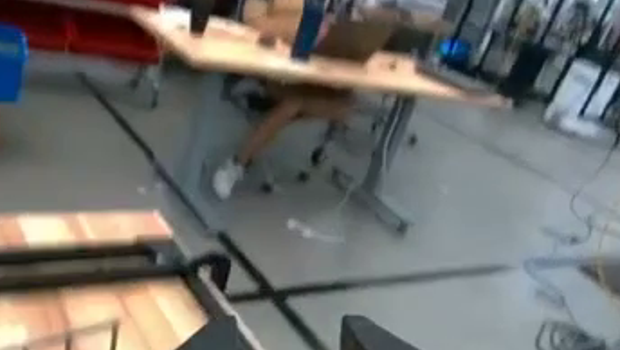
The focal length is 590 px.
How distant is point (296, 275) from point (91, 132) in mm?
1455

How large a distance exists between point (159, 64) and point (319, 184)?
1264mm

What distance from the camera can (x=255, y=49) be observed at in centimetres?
250.4

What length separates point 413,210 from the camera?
349.7cm

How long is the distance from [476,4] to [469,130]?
1.112 m

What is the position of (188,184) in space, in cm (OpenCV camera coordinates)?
(-57.6, 4.7, 271.0)

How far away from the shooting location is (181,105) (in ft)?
12.621

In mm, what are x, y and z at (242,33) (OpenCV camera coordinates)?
(-313, -632, 2685)

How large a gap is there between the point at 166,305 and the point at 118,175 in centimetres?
212.6

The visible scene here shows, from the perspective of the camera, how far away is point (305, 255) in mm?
2639

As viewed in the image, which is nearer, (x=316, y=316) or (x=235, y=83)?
(x=316, y=316)

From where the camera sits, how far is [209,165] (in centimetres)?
302.6

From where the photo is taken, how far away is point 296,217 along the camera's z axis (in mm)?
2962

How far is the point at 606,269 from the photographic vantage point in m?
3.555

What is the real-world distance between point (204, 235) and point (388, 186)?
157.7cm

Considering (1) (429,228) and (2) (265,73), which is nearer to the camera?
(2) (265,73)

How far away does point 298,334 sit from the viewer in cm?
209.1

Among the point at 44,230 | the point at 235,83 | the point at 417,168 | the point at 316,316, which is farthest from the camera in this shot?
the point at 417,168

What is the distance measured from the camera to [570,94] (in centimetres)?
569.9

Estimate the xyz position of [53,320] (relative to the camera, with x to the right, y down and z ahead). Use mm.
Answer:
(-302, 170, 642)

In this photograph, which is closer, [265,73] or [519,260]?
[265,73]

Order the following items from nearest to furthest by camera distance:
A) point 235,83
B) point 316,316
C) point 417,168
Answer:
1. point 316,316
2. point 235,83
3. point 417,168

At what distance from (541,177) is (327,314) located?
3.119 m
